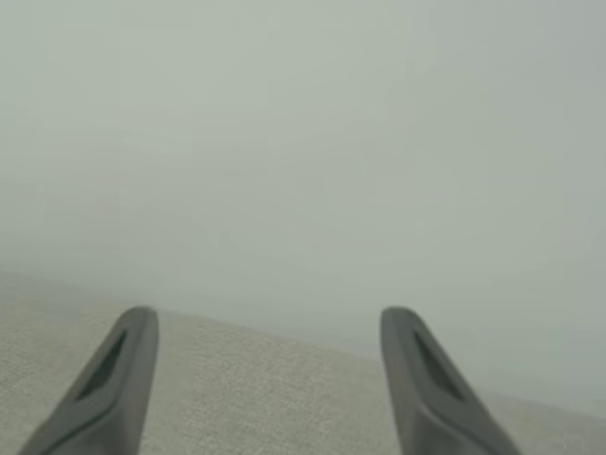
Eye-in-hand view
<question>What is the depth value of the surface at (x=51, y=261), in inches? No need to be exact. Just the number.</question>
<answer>28</answer>
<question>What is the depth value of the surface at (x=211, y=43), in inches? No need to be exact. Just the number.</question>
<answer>22</answer>
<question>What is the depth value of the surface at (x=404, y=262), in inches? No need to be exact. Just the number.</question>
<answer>21</answer>
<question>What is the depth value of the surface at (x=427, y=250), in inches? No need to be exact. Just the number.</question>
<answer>21</answer>
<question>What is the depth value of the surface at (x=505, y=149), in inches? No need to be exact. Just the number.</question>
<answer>19</answer>
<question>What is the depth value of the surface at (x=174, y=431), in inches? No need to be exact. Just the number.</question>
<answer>11</answer>
